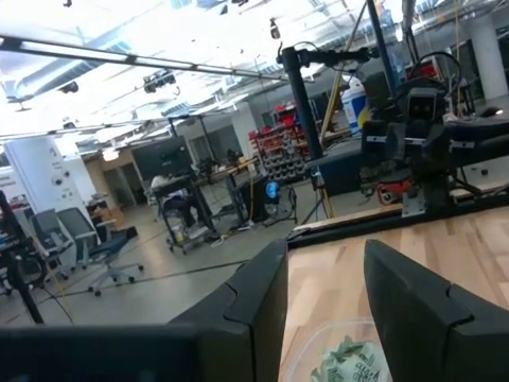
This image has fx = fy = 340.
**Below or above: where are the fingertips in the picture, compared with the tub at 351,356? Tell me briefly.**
The fingertips appear above the tub at 351,356 in the picture.

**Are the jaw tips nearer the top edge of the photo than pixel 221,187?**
No.

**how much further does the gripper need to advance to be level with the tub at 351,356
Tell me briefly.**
To be level with the tub at 351,356, the gripper must still advance 18.4 cm.

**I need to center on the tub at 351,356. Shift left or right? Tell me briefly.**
For alignment with the tub at 351,356, the direction of travel is right.

